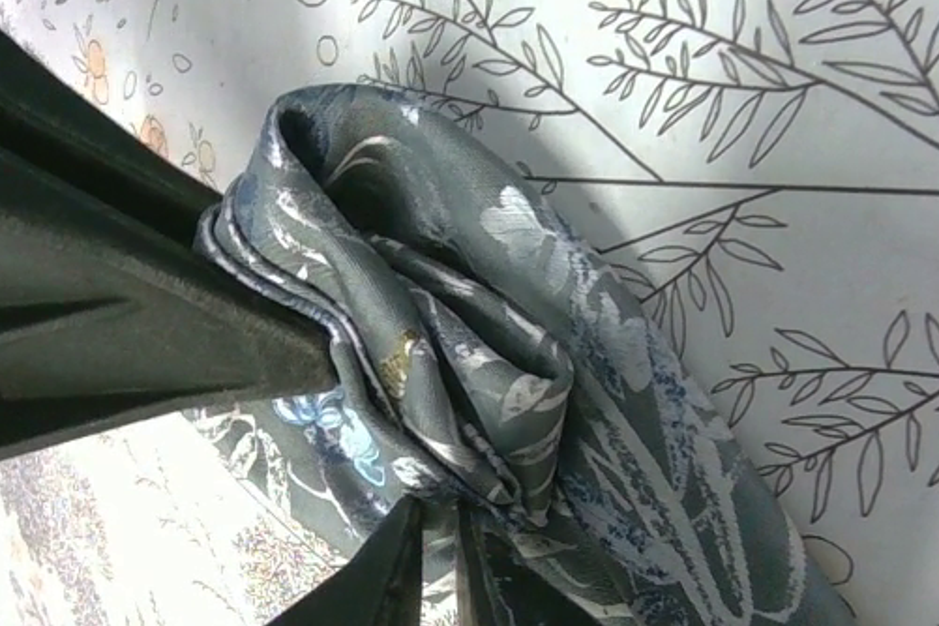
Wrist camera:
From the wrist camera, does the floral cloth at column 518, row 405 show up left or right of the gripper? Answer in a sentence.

To grasp the floral cloth at column 518, row 405, the jaws have to slide right.

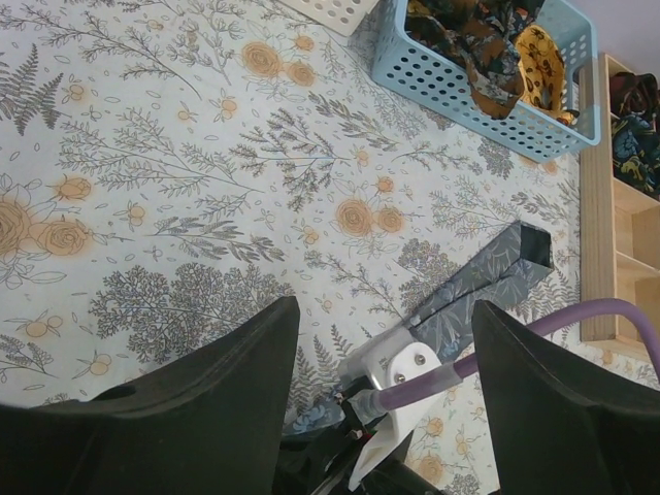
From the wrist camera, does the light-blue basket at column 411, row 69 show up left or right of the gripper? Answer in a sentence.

To grasp the light-blue basket, the jaws have to slide right.

